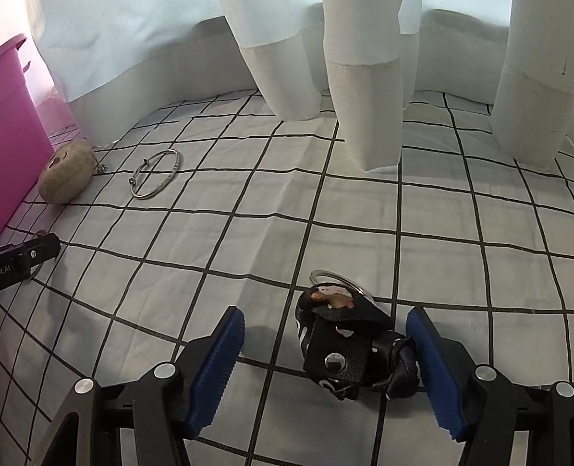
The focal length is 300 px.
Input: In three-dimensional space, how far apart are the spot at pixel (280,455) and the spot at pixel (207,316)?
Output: About 71 mm, straight-line.
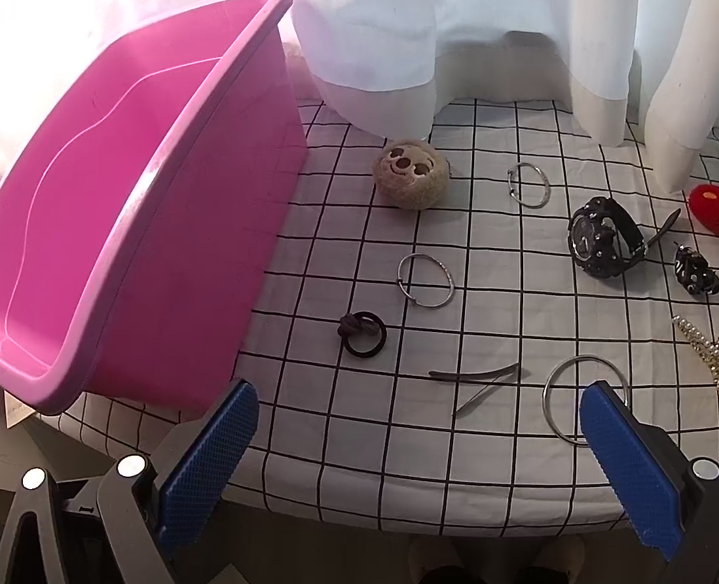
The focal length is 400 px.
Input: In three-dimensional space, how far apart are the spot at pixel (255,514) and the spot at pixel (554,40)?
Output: About 1226 mm, straight-line.
